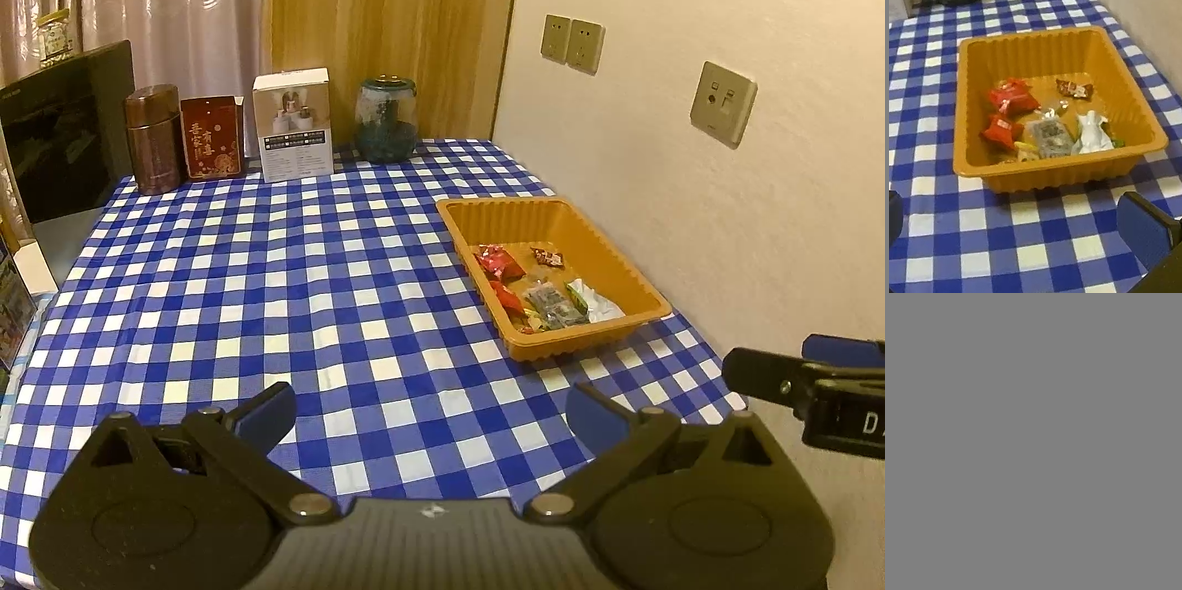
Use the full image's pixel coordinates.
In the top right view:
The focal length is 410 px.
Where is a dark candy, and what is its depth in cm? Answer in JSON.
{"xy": [1074, 89], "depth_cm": 56.2}
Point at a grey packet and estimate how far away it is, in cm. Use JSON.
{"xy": [1051, 137], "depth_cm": 47.0}
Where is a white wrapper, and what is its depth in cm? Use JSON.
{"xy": [1093, 133], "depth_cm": 45.6}
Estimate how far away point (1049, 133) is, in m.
0.475
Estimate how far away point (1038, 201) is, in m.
0.424
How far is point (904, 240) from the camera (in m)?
0.394
